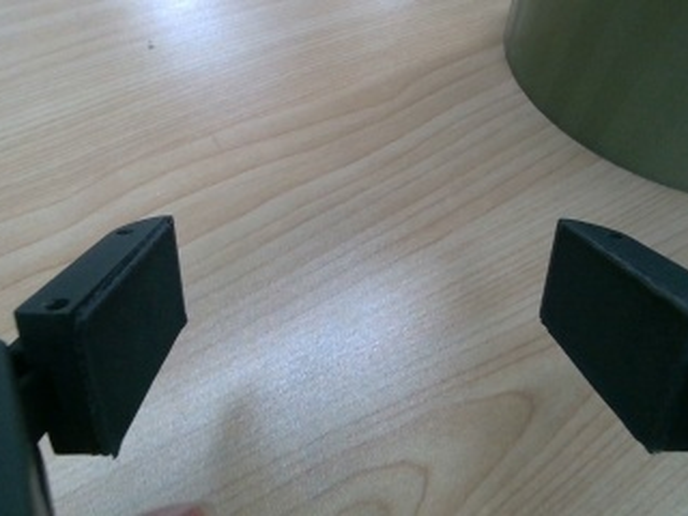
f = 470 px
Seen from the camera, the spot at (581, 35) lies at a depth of 16.2 cm.
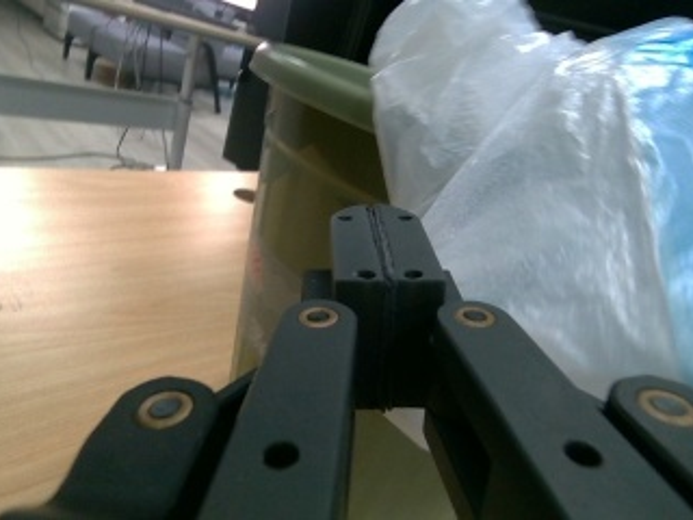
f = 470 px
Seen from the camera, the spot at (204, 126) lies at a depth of 320.6 cm.
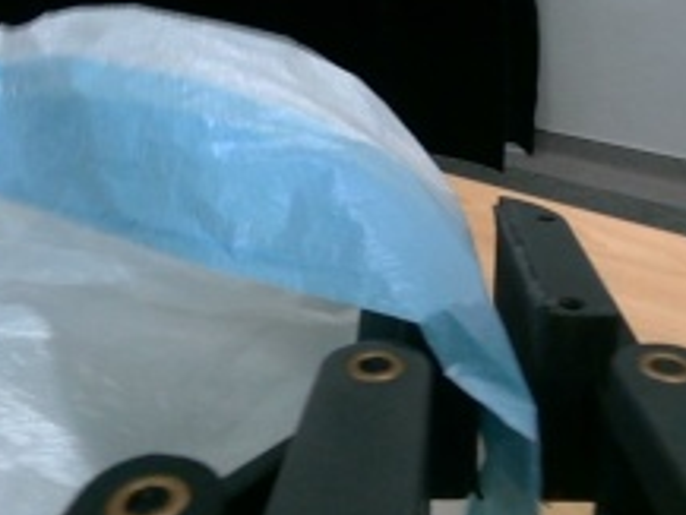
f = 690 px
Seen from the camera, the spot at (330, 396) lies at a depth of 6.7 cm.
